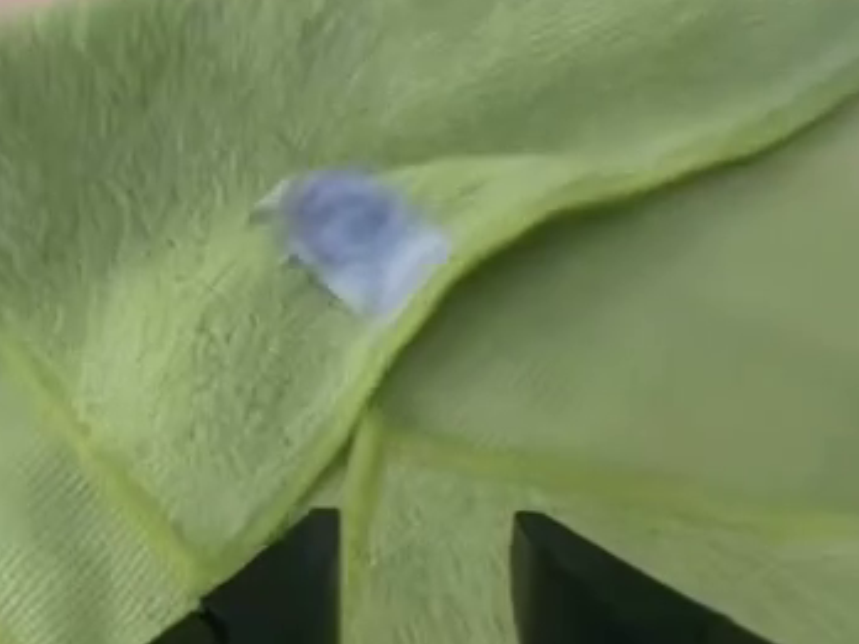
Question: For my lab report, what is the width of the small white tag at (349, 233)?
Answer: 22 millimeters

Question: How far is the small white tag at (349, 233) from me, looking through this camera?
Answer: 150 millimeters

